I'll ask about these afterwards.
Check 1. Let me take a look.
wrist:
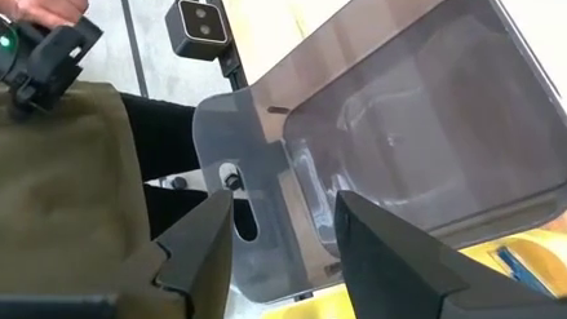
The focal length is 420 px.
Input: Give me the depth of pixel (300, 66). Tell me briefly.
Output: It's roughly 11.1 in from the lens.
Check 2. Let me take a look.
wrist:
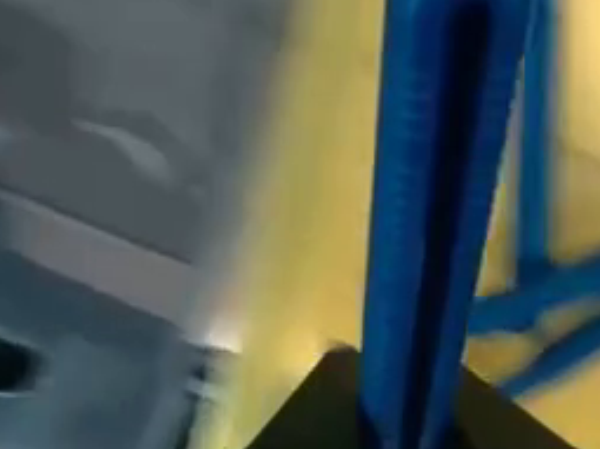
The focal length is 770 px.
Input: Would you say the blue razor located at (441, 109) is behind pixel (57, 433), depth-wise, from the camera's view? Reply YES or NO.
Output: NO.
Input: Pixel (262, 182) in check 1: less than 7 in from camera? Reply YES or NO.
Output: NO.
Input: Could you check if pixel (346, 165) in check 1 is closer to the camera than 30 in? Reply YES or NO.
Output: YES.
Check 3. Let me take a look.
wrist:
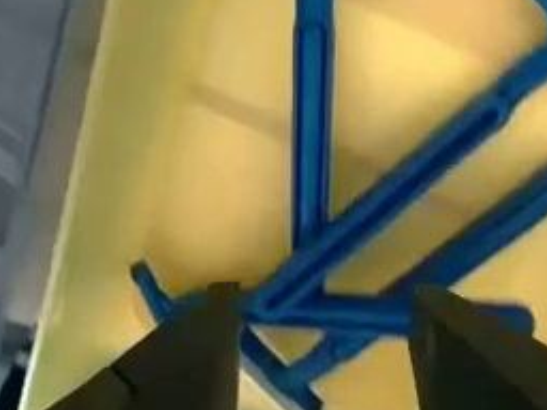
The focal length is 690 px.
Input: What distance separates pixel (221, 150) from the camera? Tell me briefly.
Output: 8.0 in, roughly.
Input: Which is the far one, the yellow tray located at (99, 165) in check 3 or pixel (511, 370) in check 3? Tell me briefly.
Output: Farther: the yellow tray located at (99, 165) in check 3
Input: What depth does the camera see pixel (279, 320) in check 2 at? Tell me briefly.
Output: It's roughly 8.9 in from the lens.
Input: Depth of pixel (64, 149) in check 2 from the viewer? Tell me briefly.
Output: Its depth is about 9.0 in.
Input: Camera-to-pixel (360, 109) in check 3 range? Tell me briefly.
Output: Somewhere near 7.6 in.
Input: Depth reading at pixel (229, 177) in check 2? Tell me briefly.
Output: It's roughly 8.5 in from the lens.
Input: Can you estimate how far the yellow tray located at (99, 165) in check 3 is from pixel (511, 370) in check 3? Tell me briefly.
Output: Just about 6.0 in.
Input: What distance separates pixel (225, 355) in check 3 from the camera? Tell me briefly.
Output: Roughly 3.5 in.
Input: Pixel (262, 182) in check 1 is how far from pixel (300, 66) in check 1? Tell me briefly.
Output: About 3.8 in apart.
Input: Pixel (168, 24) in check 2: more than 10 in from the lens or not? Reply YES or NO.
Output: NO.
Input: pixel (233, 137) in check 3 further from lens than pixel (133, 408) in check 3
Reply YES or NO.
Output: YES.
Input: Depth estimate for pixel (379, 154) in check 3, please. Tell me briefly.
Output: Estimated at 7.8 in.
